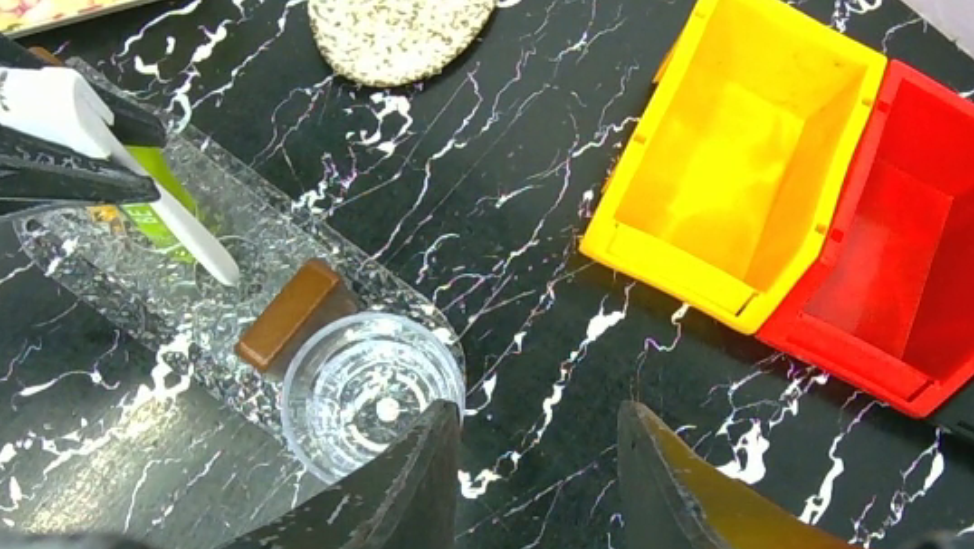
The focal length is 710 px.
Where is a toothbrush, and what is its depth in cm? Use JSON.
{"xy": [49, 104], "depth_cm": 17.9}
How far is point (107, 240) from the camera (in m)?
0.397
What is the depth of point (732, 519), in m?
0.086
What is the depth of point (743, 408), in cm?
45.3
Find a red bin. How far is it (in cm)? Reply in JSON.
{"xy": [902, 308], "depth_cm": 48.1}
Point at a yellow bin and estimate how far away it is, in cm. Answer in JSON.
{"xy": [717, 203], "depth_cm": 47.4}
